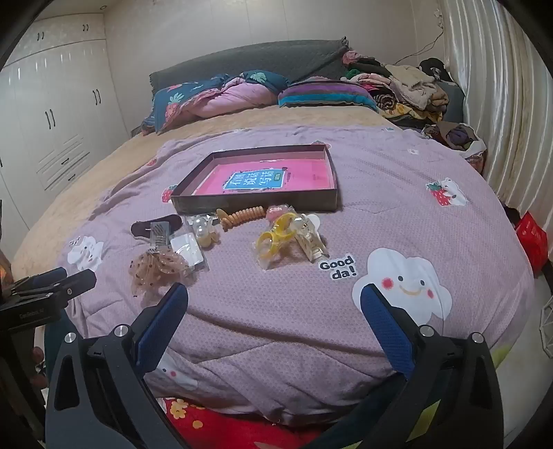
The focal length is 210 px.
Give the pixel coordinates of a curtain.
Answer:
[501,103]

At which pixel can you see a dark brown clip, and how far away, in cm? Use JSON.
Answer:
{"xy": [141, 229], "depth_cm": 34.2}

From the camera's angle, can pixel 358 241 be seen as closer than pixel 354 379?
No

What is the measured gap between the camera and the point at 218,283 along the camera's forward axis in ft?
0.84

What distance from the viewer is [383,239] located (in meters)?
0.28

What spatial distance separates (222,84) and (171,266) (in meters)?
1.49

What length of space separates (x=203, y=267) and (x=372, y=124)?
0.86 meters

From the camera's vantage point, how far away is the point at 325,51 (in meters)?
1.52

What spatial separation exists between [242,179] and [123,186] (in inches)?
15.45

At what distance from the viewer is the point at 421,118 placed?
1277 millimetres

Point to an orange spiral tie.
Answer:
(238,216)

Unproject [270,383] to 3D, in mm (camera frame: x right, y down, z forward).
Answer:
(-4, 174, 188)

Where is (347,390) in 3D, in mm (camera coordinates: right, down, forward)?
(85, 190, 182)

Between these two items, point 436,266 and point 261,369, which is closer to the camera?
point 261,369

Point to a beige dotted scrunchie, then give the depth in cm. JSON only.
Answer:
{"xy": [157, 268], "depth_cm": 24.5}

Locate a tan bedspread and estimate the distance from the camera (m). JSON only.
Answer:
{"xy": [104, 172], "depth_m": 0.835}

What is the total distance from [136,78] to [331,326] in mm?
3119

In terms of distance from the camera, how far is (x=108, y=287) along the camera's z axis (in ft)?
0.87

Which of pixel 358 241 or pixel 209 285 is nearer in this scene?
pixel 209 285

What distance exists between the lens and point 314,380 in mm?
186

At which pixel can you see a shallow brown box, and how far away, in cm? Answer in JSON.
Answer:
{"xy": [255, 202], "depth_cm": 34.7}

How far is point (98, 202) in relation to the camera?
488 millimetres

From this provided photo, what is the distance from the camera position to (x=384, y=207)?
0.33 meters
